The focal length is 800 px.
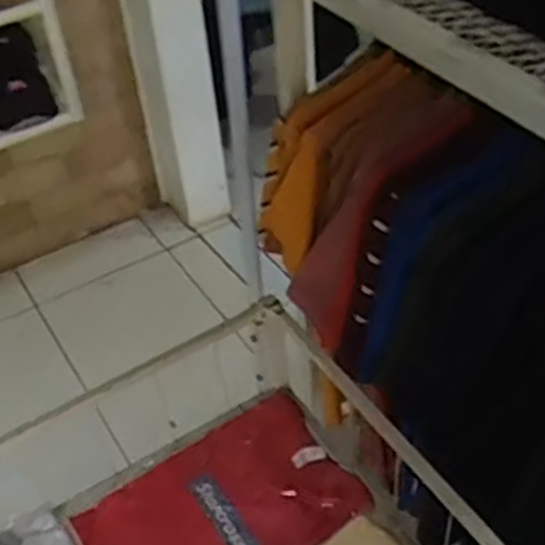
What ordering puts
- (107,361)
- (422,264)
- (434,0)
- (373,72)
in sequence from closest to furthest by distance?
(434,0) → (422,264) → (373,72) → (107,361)

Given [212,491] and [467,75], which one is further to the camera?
[212,491]

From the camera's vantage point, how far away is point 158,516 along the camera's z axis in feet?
3.66

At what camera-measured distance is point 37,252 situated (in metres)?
2.31

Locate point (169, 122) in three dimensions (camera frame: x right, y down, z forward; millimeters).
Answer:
(-275, -403, 2153)

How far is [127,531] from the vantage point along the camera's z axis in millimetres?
1098

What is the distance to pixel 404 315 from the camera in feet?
3.43

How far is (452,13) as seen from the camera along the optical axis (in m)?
0.88

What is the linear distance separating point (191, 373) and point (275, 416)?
14.7 cm

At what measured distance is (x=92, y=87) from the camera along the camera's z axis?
6.843 feet

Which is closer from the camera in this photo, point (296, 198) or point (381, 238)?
point (381, 238)

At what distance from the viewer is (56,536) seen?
1.07 m

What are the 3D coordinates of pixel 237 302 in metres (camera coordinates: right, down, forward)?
(-0.092, 0.078, 2.106)

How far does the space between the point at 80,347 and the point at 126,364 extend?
0.499 ft

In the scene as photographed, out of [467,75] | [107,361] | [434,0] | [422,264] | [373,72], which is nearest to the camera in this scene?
[467,75]

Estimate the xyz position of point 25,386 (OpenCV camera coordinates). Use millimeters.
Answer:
(-629, 292, 2043)

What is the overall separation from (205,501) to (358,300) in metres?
0.35

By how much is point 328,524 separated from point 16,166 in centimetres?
141.1

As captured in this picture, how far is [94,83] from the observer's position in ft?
6.81

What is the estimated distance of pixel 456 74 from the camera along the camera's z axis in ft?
2.73

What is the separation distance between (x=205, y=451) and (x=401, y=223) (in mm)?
462

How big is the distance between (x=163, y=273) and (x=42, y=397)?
0.47 meters

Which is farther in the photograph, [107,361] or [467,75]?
[107,361]
